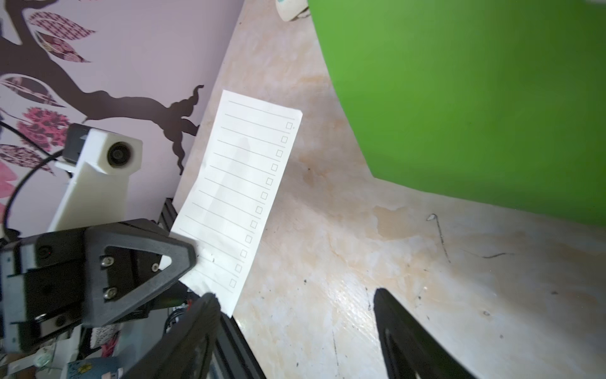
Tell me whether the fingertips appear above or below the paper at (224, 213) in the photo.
In the photo, the fingertips are below the paper at (224, 213).
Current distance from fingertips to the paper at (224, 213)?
It's 0.091 metres.
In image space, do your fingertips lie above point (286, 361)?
Yes.
